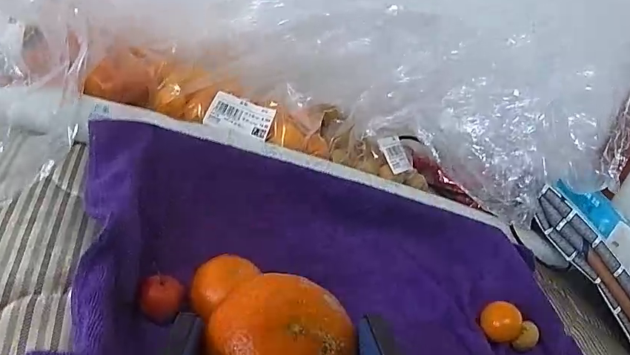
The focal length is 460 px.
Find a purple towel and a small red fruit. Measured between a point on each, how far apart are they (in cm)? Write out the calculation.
Purple towel: at (325, 229), depth ≈ 33.7 cm
Small red fruit: at (162, 298), depth ≈ 21.2 cm
Offset in the image plane ≈ 9.4 cm
Depth offset = 33.7 − 21.2 = 12.5 cm
Straight-line distance = √(offset in the image plane² + depth offset²) = √(9.4² + 12.5²) = 15.6 cm
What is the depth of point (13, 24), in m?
0.249
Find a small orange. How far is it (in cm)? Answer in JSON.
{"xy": [501, 320], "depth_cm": 29.8}
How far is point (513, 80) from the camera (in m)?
0.414
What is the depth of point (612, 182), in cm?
35.9
